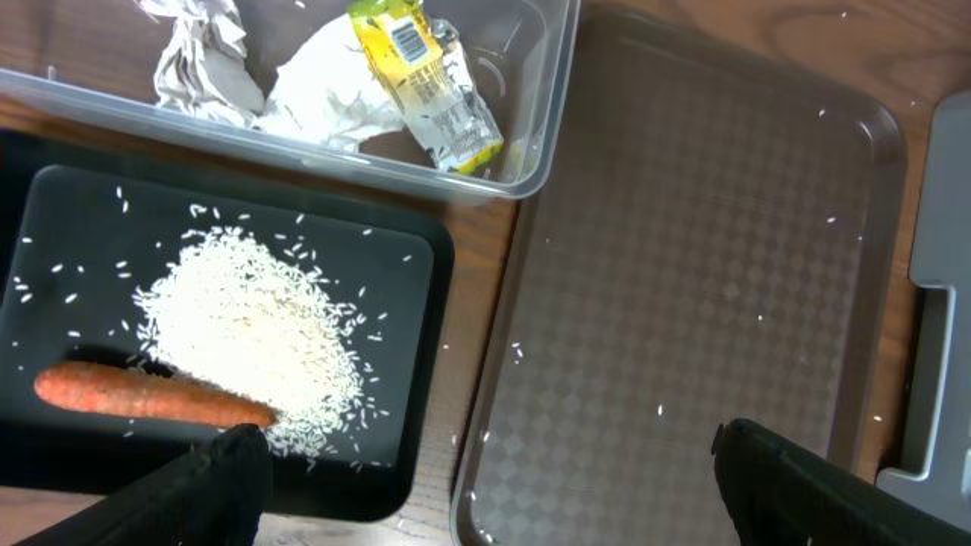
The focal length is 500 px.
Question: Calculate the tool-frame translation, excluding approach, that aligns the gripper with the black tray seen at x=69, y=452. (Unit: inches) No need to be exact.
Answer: Left 10 inches, down 6 inches.

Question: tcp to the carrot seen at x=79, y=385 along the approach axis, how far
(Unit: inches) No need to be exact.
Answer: 6 inches.

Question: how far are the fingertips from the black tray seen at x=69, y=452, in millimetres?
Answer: 332 millimetres.

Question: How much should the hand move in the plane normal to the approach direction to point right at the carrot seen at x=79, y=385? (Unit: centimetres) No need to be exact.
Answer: Left 24 centimetres, down 11 centimetres.

